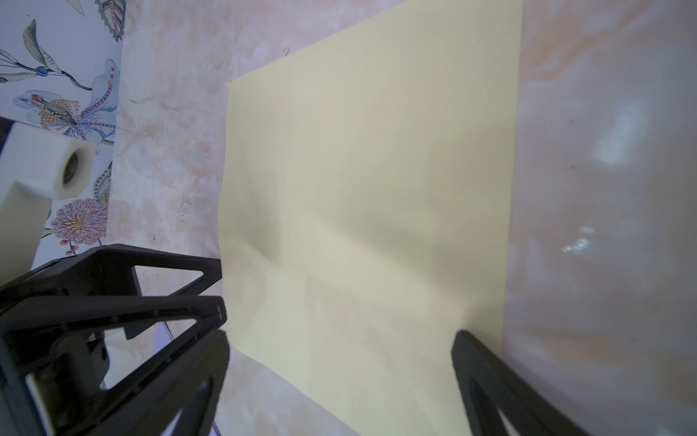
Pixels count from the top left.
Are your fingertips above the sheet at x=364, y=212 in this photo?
No.
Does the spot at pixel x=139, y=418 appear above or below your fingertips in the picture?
Below.
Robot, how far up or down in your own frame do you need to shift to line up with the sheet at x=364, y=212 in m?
Up by 0.033 m.
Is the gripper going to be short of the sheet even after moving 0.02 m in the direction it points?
Yes.
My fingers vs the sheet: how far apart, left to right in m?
Right by 0.010 m.
